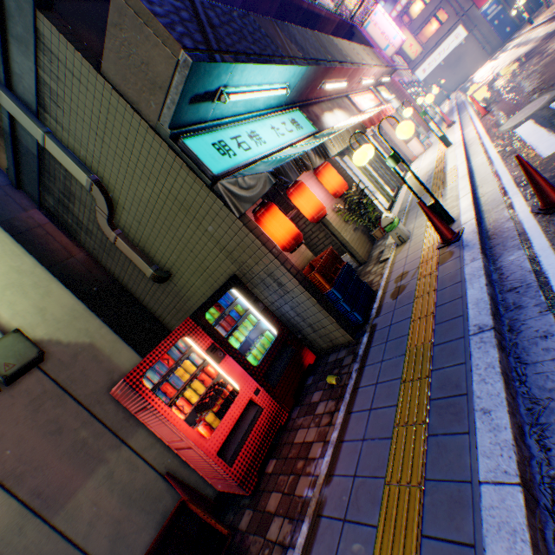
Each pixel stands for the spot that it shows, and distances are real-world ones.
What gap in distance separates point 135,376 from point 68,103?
4.51 metres

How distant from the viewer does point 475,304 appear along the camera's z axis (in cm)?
302

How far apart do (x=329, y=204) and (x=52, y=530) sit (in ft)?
24.6

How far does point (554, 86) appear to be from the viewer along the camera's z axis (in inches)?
295

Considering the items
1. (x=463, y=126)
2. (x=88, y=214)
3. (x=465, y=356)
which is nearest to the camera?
(x=465, y=356)

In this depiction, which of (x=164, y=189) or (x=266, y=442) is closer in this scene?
(x=266, y=442)

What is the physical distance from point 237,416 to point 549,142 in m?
7.25

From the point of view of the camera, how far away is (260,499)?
322 centimetres

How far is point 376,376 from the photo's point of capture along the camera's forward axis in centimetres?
332

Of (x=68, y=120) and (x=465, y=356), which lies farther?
(x=68, y=120)

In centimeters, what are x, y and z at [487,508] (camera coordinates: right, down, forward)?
(125, 137, 165)

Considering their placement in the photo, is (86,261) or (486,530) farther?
(86,261)

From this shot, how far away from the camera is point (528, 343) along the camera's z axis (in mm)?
2459

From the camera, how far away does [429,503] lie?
1892mm

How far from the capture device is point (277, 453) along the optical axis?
144 inches

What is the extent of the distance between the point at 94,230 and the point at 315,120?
6.31m

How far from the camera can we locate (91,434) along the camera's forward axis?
11.3 ft

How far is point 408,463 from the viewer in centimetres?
220

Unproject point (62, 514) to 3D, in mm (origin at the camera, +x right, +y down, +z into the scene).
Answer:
(-2345, 2581, 3020)

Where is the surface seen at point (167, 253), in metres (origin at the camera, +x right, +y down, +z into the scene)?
(-2.15, -0.47, 5.45)

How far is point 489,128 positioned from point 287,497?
11.7 meters

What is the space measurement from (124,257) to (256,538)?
5.65m

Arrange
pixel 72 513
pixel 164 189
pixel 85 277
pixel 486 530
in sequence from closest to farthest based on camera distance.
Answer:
1. pixel 486 530
2. pixel 72 513
3. pixel 164 189
4. pixel 85 277
